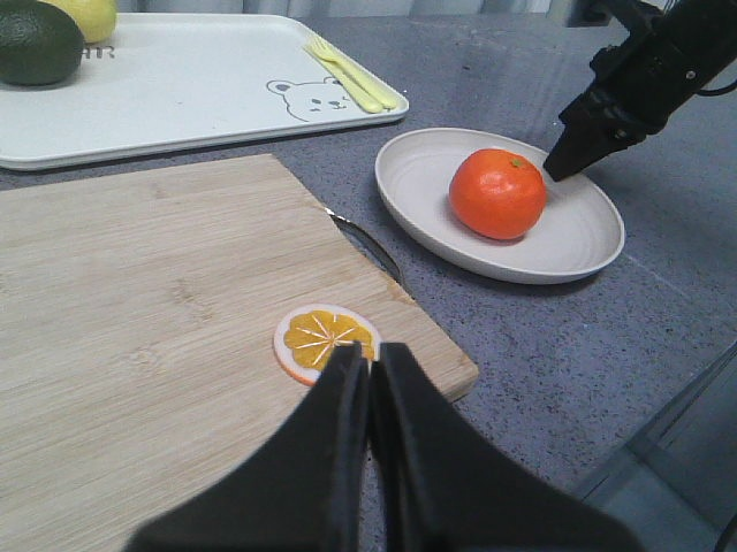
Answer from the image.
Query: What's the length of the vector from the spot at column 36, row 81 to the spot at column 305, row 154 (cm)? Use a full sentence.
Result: The straight-line distance between the spot at column 36, row 81 and the spot at column 305, row 154 is 22.0cm.
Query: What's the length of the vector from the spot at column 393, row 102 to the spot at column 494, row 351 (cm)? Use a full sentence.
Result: The straight-line distance between the spot at column 393, row 102 and the spot at column 494, row 351 is 32.3cm.
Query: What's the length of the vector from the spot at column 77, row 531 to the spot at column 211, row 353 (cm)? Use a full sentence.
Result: The straight-line distance between the spot at column 77, row 531 and the spot at column 211, row 353 is 9.5cm.
